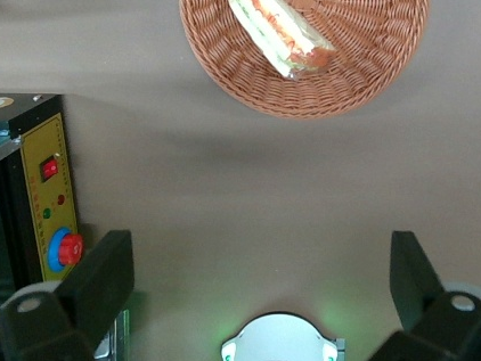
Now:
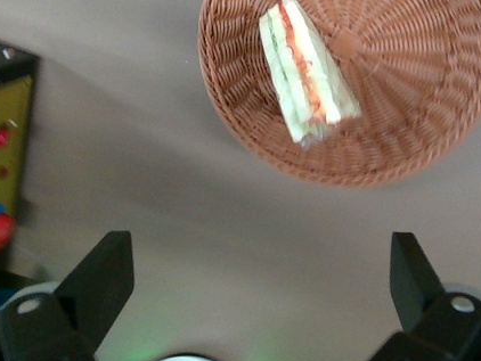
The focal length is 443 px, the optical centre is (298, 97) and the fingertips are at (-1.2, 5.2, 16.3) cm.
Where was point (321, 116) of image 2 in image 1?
[298, 50]
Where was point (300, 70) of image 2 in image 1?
[271, 23]
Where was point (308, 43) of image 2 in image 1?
[271, 1]
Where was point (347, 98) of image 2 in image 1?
[317, 36]
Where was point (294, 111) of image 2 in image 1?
[276, 54]
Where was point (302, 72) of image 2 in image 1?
[273, 23]
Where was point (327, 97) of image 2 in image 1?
[298, 34]
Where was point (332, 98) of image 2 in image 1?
[302, 33]
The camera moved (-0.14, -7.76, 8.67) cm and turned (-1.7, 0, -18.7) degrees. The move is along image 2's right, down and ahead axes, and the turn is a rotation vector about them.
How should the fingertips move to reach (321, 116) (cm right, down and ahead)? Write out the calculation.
Match in image 1: (298, 50)
Lens distortion: small
With the camera's turn undone = (298, 50) rotated by (1.7, 0, 18.7) degrees = (315, 39)
Shift in y = 39 - 116 = -77 px
Pixels from centre = 39 - 97 = -58 px
Depth = (focal length * move down - pixels from centre * move ahead) / shift = (443 * (-7.76) - (-58) * 8.67) / (-77) = (-3437.68 - (-502.86)) / (-77) = -2934.82 / (-77) = 38.1 cm
Right of the camera = (x - centre x) * depth / focal length = (321 - 298) * 38.1 / 443 = 2.0 cm
Down from the camera = (y - centre y) * depth / focal length = (116 - 97) * 38.1 / 443 = 1.6 cm
From the fingertips = (right, down, depth) - fingertips = (2.0, 1.6, 38.1) - (-1.2, 5.2, 16.3) = (3.2, -3.6, 21.8) cm
If I closed now, would that point be between the fingertips? no
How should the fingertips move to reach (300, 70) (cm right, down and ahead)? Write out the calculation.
Match in image 1: (271, 23)
Lens distortion: small
With the camera's turn undone = (271, 23) rotated by (1.7, 0, 18.7) degrees = (298, 5)
Shift in y = 5 - 70 = -65 px
Pixels from centre = 5 - 97 = -92 px
Depth = (focal length * move down - pixels from centre * move ahead) / shift = (443 * (-7.76) - (-92) * 8.67) / (-65) = (-3437.68 - (-797.64)) / (-65) = -2640.04 / (-65) = 40.6 cm
Right of the camera = (x - centre x) * depth / focal length = (300 - 298) * 40.6 / 443 = 0.2 cm
Down from the camera = (y - centre y) * depth / focal length = (70 - 97) * 40.6 / 443 = -2.5 cm
From the fingertips = (right, down, depth) - fingertips = (0.2, -2.5, 40.6) - (-1.2, 5.2, 16.3) = (1.4, -7.7, 24.3) cm
If I closed now, would that point be between the fingertips? no
